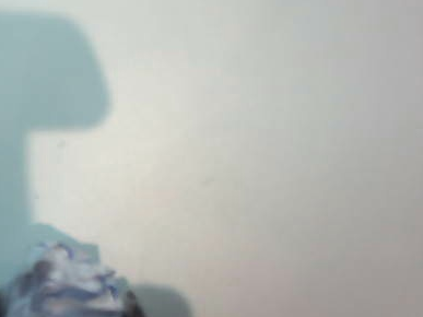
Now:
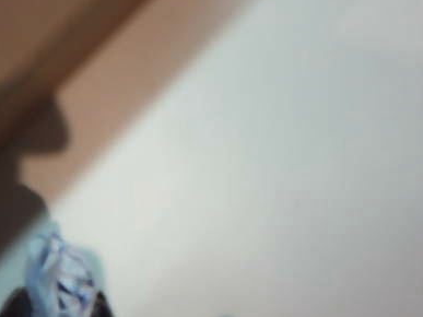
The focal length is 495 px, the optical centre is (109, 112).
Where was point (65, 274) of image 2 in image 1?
moved
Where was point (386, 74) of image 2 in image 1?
out of view
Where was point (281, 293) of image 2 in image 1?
[340, 135]
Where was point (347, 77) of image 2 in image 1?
out of view
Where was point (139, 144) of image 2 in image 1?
out of view
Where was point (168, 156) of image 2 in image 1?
out of view
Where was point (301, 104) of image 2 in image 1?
out of view
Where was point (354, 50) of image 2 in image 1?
out of view
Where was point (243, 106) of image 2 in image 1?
out of view
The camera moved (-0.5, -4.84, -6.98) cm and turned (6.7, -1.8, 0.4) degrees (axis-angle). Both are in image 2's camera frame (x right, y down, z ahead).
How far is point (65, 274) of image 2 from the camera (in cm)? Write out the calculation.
Match in image 1: it moved, so can't triangulate
Depth ≈ 10.1 cm
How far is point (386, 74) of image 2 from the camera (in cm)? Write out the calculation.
Match in image 1: out of view, so can't triangulate
Depth ≈ 19.8 cm
